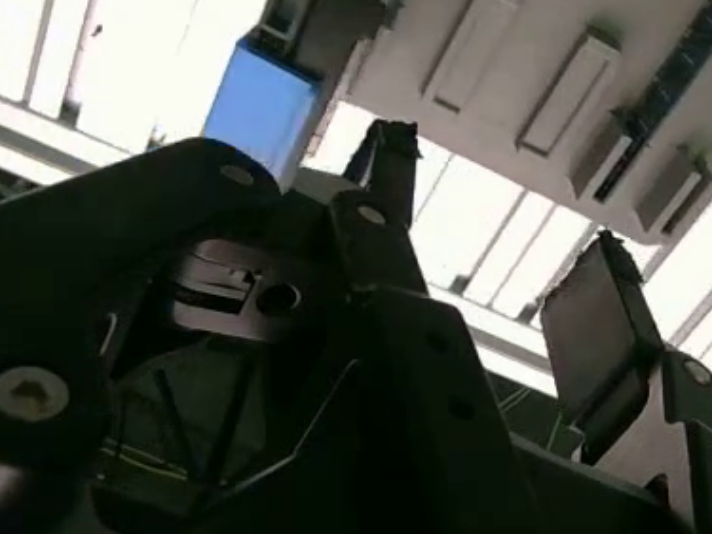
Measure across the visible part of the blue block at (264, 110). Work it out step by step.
Physical span ≈ 2.0 cm
Edges: (219, 91), (302, 127)
Span in the image = √((302 − 219)² + (127 − 91)²) = 90 px
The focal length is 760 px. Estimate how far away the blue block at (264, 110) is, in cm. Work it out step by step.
Depth = focal length × physical span ÷ span in the image = 760 × 2.0 ÷ 90 = 16.9 cm
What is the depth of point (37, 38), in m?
0.320
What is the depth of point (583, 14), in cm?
30.4
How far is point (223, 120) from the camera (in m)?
0.171
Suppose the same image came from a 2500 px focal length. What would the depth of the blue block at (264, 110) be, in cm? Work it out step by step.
Depth = focal length × physical span ÷ span in the image = 2500 × 2.0 ÷ 90 = 55.6 cm
